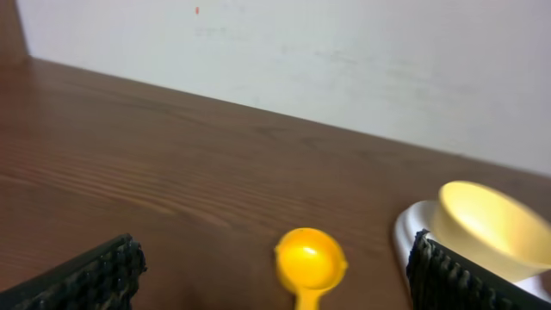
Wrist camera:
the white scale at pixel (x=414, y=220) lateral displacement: right by 0.162 m
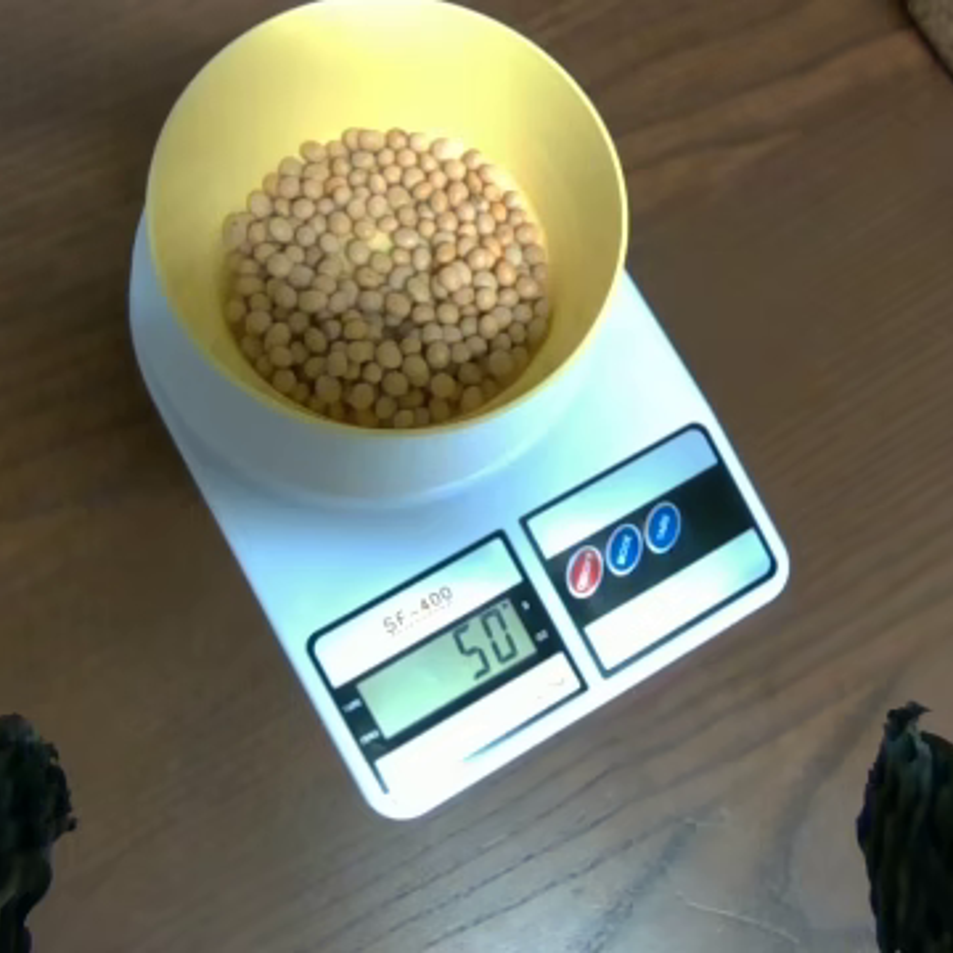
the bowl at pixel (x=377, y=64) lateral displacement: left by 0.025 m
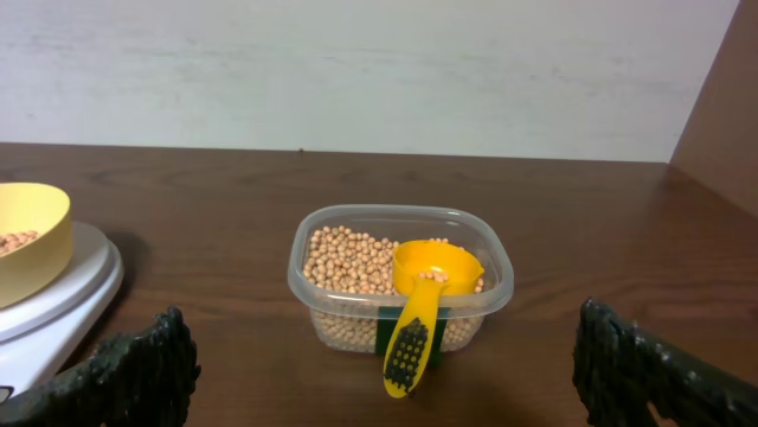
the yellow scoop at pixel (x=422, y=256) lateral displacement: right by 0.036 m
